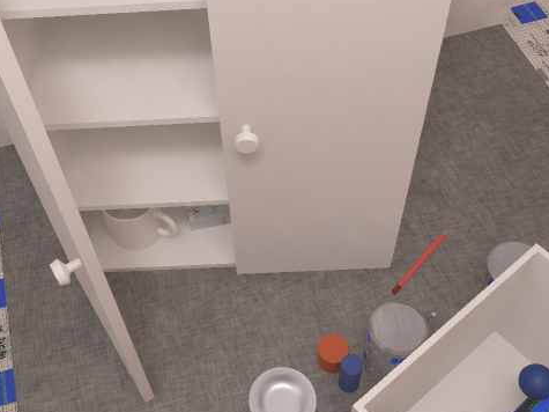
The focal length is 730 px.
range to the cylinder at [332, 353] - 99.7 cm
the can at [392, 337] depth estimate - 93.1 cm
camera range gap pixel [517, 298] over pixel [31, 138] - 42.7 cm
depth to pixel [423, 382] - 92.6 cm
